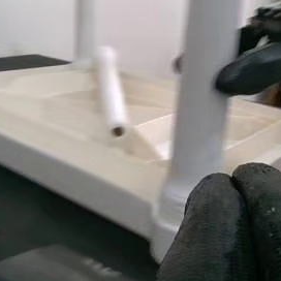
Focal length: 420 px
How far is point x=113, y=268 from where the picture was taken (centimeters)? About 28.8 centimeters
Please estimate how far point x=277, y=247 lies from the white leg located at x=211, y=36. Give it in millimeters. About 215 millimeters
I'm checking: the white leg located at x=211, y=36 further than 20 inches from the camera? Nope
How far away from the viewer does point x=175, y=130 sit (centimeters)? About 29.3 centimeters
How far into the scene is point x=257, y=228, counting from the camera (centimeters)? About 6.9 centimeters
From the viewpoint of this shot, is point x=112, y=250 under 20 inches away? Yep
